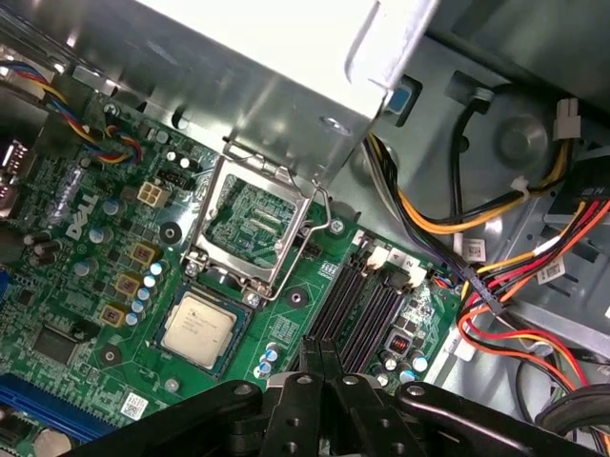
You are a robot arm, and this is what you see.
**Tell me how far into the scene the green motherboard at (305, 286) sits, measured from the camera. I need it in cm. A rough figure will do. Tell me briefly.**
Close to 20 cm.

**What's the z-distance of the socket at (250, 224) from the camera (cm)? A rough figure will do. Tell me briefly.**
Close to 20 cm.

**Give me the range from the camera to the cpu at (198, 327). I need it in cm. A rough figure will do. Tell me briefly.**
Roughly 19 cm.

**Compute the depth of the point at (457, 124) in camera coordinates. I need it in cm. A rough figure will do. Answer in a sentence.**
The point at (457, 124) sits about 20 cm away.

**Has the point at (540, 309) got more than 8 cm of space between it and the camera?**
yes

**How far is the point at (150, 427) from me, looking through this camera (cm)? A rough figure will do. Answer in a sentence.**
I'd say 8 cm.

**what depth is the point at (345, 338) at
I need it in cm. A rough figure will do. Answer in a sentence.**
The camera is 20 cm from the point at (345, 338).

